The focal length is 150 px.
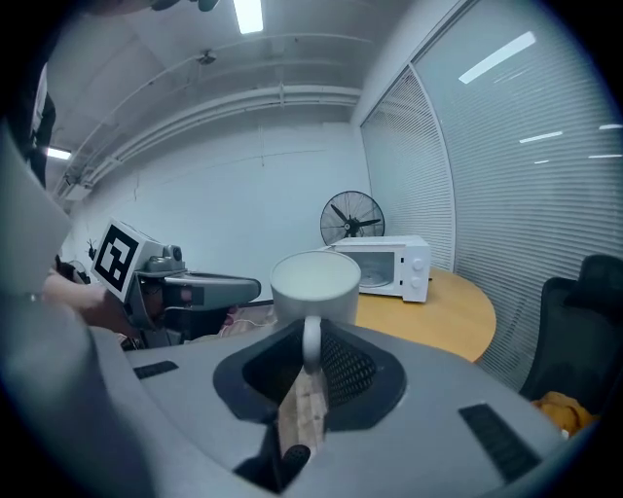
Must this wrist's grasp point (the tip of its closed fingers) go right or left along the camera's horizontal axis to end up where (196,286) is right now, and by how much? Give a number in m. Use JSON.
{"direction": "left", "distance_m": 0.110}

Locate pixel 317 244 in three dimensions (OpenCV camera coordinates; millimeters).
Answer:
(69, -49, 1991)

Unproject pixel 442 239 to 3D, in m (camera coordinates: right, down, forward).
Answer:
(0.936, -0.061, 0.861)

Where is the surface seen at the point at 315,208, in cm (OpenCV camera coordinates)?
(4.2, -53.2, 193.5)

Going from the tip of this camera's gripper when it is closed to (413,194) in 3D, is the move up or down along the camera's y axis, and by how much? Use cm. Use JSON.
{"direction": "up", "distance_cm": 52.0}

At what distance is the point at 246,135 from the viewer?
5.647ft

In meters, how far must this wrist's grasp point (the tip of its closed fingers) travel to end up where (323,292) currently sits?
0.025

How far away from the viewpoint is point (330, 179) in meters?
1.905

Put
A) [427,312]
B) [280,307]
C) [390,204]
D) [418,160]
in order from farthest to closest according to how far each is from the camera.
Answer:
[390,204]
[418,160]
[427,312]
[280,307]

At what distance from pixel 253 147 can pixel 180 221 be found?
1.539 meters

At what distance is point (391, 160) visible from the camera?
1.248m

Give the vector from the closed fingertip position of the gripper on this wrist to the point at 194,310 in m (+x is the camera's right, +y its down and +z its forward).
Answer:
(-0.116, 0.012, 0.015)

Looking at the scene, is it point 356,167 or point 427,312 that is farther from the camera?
point 356,167

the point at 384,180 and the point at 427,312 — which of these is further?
the point at 384,180

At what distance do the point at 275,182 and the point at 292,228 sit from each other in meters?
0.663

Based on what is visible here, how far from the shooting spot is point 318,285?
0.380 ft

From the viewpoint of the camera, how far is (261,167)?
1.807 meters

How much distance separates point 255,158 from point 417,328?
2355 millimetres

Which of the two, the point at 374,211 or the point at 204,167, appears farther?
the point at 204,167

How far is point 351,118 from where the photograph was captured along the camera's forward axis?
1.725 m

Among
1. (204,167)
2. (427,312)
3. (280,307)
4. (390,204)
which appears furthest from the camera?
(204,167)

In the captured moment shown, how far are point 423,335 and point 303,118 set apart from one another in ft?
8.777

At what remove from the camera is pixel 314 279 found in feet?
0.393

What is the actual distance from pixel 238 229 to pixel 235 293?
6.500 feet

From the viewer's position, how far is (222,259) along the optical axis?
6.197 ft

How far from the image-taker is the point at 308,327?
4.02 inches

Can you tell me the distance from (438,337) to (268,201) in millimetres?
2038
